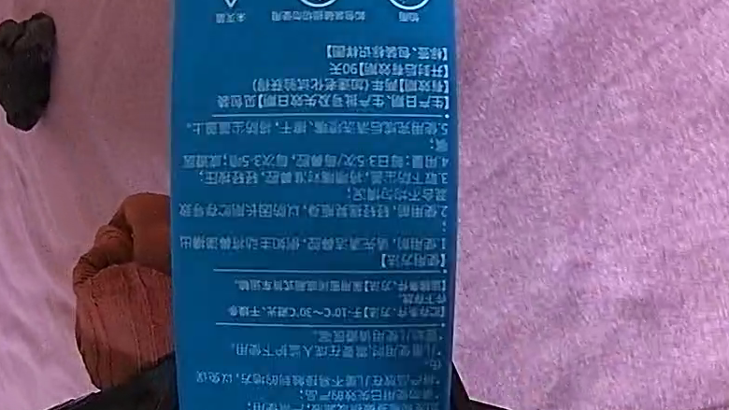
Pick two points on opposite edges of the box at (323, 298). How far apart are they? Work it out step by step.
True size: about 4.8 cm
Opposite edges: (173, 298), (453, 298)
Apparent size = 453 - 173 = 280 px
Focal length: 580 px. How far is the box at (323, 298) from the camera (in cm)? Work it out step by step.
Depth = focal length * true size / apparent size = 580 * 4.8 / 280 = 9.9 cm
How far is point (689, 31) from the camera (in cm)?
14.8
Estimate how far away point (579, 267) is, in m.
0.19
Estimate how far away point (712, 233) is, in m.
0.16
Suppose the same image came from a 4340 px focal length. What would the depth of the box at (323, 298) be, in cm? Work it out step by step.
Depth = focal length * true size / apparent size = 4340 * 4.8 / 280 = 74.4 cm
